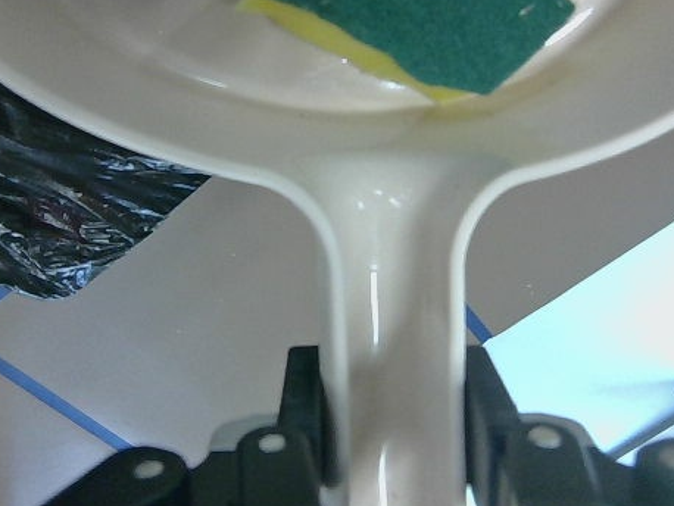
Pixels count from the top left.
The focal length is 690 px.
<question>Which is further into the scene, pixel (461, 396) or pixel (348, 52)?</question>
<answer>pixel (348, 52)</answer>
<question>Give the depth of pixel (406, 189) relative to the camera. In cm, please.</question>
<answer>14.6 cm</answer>
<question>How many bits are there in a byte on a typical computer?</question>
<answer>Eight bits</answer>
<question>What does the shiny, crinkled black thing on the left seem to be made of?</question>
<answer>It seems to be made of thin plastic.</answer>
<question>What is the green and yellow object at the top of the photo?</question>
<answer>A sponge</answer>
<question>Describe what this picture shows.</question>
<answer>A black gripper holds the handle of a glossy off-white pan-like object with a green and yellow sponge in it, above a pale surface with blue lines.</answer>
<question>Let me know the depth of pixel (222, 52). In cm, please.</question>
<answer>18.5 cm</answer>
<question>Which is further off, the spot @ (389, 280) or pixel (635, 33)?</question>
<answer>pixel (635, 33)</answer>
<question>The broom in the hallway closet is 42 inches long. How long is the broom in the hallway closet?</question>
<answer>The broom is 42 inches long.</answer>
